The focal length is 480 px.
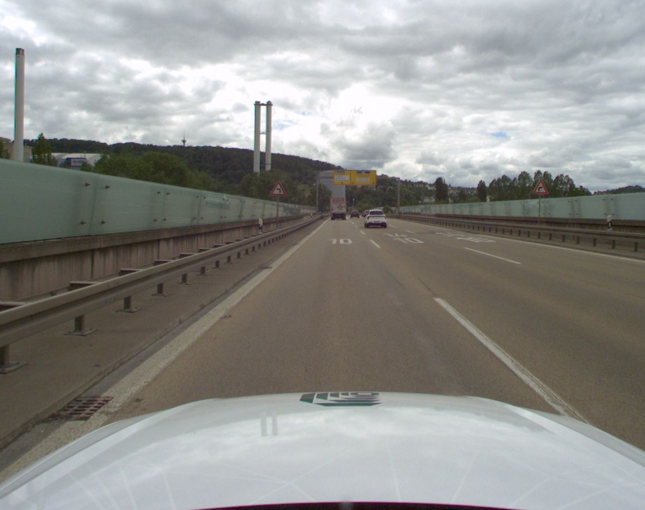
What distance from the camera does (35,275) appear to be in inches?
261

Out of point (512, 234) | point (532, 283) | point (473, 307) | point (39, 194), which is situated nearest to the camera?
point (39, 194)

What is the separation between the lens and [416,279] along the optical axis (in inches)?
427

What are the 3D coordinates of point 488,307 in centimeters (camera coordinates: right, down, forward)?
(262, 80, 763)

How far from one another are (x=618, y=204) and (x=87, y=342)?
64.5 ft

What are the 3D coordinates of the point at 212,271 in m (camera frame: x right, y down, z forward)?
(-2.62, 0.37, 11.77)

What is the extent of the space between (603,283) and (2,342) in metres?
10.2

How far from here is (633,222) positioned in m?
17.8

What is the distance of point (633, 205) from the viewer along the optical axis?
17.8 metres

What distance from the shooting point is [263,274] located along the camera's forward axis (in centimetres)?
1207

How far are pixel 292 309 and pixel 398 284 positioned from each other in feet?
10.3

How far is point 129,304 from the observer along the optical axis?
7.33m

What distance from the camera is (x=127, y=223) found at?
366 inches

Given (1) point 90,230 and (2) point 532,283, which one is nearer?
(1) point 90,230

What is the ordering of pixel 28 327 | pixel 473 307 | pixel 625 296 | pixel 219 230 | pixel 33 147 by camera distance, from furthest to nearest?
pixel 33 147
pixel 219 230
pixel 625 296
pixel 473 307
pixel 28 327

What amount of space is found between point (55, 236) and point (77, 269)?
72 cm

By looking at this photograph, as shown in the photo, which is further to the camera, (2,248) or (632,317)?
(632,317)

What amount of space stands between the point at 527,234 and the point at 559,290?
19.9 meters

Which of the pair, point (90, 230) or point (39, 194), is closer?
point (39, 194)

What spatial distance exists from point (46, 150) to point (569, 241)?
2947 inches

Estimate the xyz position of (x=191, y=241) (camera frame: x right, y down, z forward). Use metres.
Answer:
(-3.60, -0.40, 13.47)

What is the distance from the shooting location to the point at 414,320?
683 centimetres

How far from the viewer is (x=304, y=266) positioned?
45.6ft
